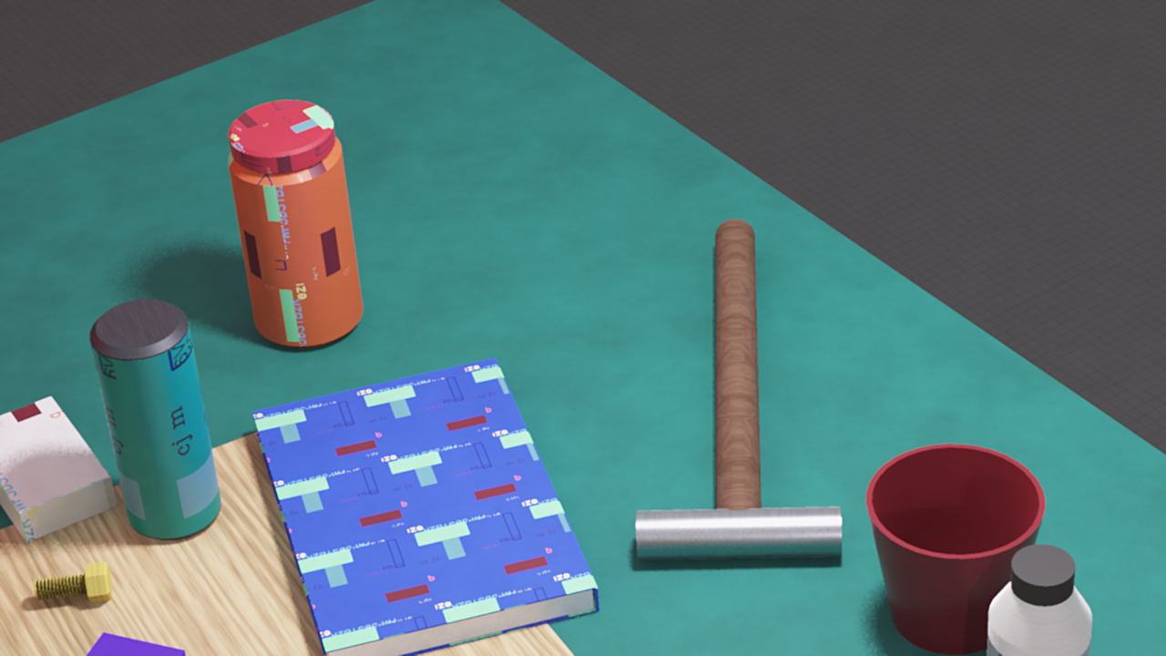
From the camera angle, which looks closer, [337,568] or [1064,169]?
[337,568]

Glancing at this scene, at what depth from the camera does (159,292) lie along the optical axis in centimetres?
166.0

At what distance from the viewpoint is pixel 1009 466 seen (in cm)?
135.4

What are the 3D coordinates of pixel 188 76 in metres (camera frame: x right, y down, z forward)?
(-0.283, -0.180, 1.875)

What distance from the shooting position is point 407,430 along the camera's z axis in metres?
1.502

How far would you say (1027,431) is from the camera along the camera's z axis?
4.907 ft

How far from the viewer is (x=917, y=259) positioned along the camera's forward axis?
3.123 m

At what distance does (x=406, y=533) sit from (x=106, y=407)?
17.7 centimetres

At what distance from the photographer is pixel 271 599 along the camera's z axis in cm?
141.8

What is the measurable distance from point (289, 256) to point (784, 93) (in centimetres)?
195.9

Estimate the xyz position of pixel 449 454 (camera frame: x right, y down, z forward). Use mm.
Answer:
(-76, 71, 1482)

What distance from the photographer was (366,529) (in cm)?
143.4

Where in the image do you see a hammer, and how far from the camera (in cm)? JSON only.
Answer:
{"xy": [738, 444], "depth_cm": 146.2}

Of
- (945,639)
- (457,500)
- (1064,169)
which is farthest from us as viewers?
(1064,169)

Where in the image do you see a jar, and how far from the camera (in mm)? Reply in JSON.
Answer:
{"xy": [294, 223], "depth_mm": 1541}

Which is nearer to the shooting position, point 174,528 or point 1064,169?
point 174,528

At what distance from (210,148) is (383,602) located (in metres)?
0.512

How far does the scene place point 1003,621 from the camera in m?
1.254

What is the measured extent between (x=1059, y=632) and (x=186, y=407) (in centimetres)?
48.4
